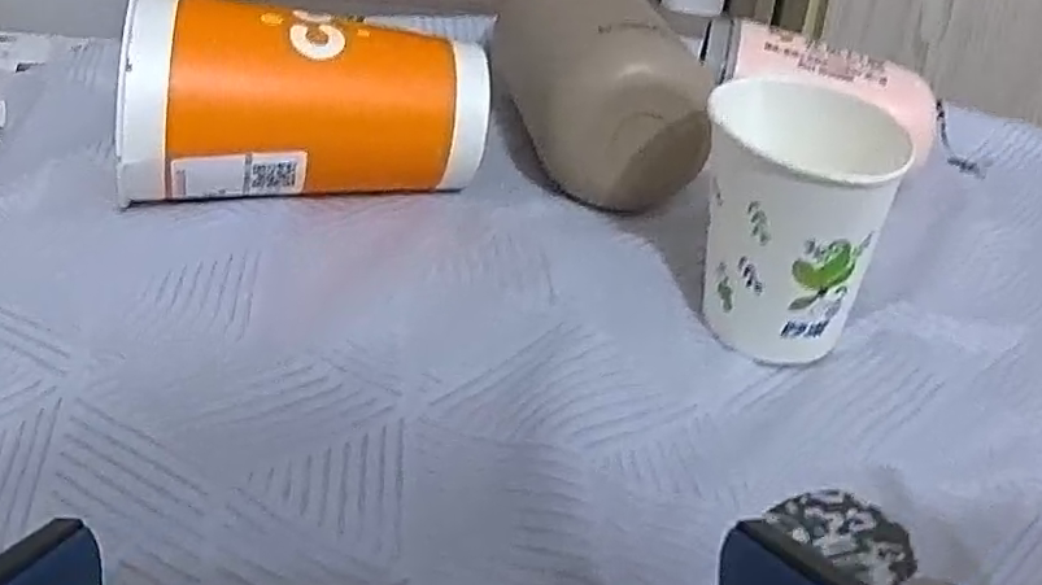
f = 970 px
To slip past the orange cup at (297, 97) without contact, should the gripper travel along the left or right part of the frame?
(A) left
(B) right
(B) right
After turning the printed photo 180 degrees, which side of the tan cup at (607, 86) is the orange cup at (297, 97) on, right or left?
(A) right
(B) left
(A) right
